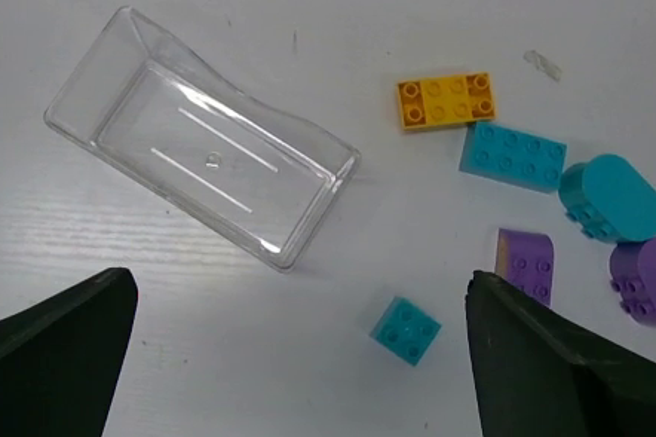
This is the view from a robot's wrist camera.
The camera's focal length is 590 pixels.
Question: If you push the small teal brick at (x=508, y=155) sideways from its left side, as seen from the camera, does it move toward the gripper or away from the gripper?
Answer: away from the gripper

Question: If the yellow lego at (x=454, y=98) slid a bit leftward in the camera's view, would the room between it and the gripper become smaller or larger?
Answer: smaller

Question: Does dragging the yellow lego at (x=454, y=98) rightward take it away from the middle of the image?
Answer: yes

